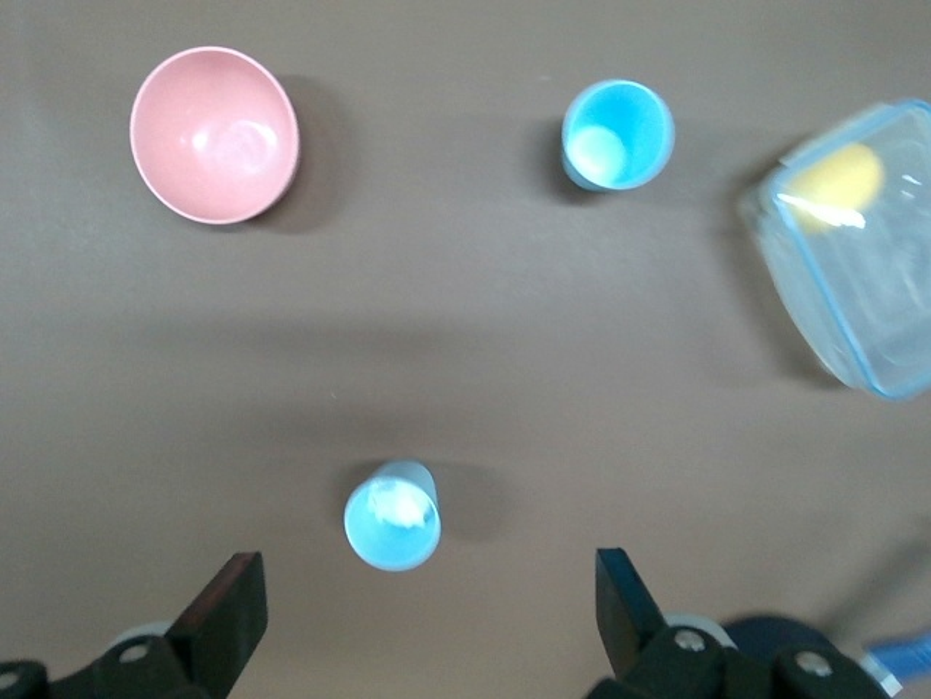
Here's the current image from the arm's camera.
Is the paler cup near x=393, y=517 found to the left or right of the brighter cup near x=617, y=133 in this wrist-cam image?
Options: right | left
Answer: left
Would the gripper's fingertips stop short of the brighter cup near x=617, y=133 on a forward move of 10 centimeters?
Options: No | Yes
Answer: Yes
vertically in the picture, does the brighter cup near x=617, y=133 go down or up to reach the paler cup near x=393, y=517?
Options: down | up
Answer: down
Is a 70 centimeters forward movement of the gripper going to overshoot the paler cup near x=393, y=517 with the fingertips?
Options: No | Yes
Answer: Yes
